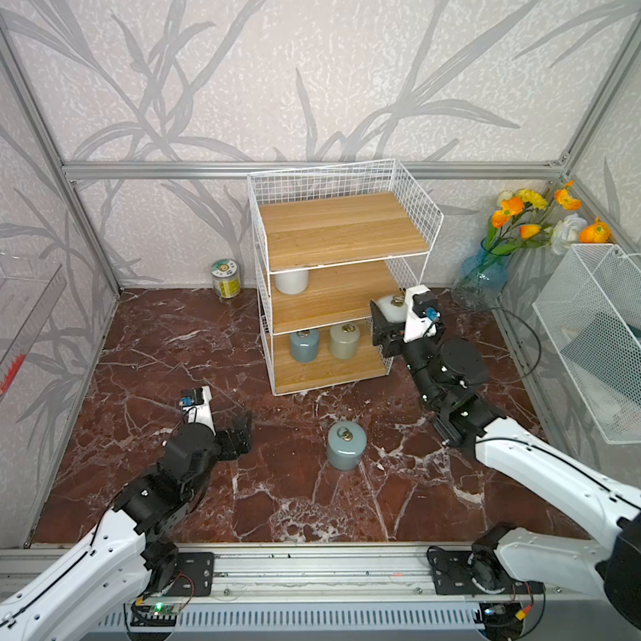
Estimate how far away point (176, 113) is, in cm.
88.4
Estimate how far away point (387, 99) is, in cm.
86.5
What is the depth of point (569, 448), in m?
0.953
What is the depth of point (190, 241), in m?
1.148
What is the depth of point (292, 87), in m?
0.847
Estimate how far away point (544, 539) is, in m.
0.598
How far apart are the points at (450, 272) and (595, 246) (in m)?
0.455
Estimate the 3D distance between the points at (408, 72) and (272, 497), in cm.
92.4
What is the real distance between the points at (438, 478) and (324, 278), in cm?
49.9
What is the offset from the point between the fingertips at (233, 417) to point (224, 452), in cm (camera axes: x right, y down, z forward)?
-0.4, 4.1, -9.3
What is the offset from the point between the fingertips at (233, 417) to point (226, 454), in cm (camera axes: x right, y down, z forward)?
-0.1, 4.6, -9.3
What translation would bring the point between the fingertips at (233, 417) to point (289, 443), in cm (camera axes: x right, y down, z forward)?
11.1, 8.5, 10.8
